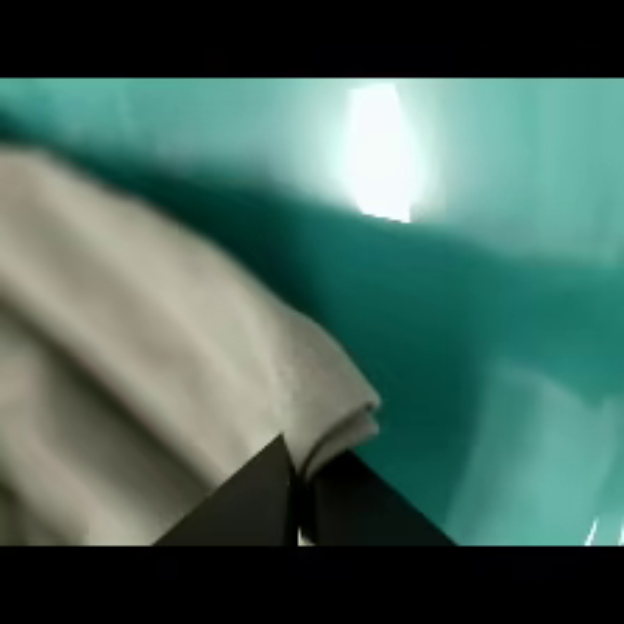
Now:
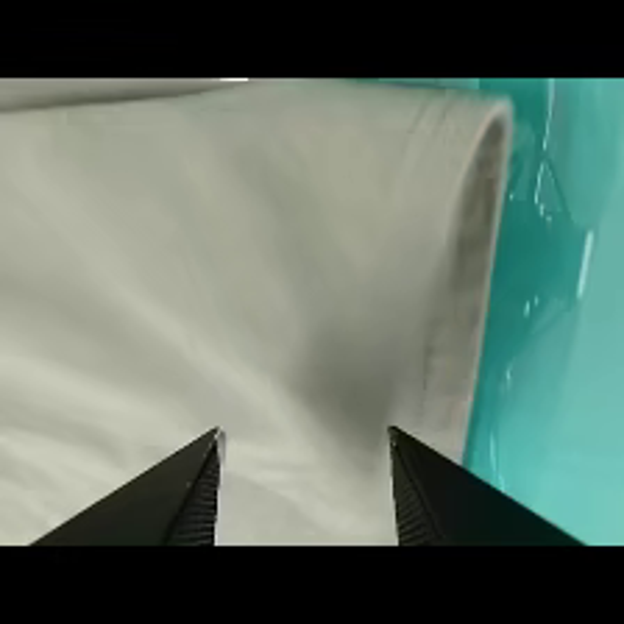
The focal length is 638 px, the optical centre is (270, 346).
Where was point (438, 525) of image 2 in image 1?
on the gripper
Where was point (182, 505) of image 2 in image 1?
on the gripper
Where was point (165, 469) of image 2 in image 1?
on the gripper
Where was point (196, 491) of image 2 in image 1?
on the gripper
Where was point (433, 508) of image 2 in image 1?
on the gripper
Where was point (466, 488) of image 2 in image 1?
on the gripper
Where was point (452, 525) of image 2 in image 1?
on the gripper
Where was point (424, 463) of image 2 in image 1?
on the gripper
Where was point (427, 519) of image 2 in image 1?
on the gripper
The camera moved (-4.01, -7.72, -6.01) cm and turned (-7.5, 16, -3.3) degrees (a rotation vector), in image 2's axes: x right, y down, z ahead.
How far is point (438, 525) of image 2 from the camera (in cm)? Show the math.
In image 1: it moves with the camera, so can't triangulate
Depth by eye ≈ 14.5 cm
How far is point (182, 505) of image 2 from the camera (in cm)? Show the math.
In image 1: it moves with the camera, so can't triangulate
Depth by eye ≈ 15.6 cm
